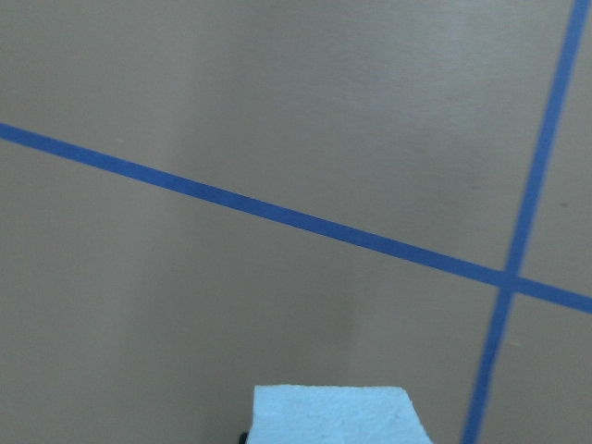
| pixel <18, 304> observed depth | 0.277 m |
| pixel <399, 180> to pixel <18, 304> dist | 0.257 m |
| depth at pixel <399, 180> | 0.267 m |
| pixel <253, 270> z distance from camera | 0.269 m |
| pixel <490, 425> camera depth | 0.259 m |
| distance from pixel <405, 288> to pixel <253, 270> | 0.095 m |
| pixel <133, 33> depth value | 0.277 m |
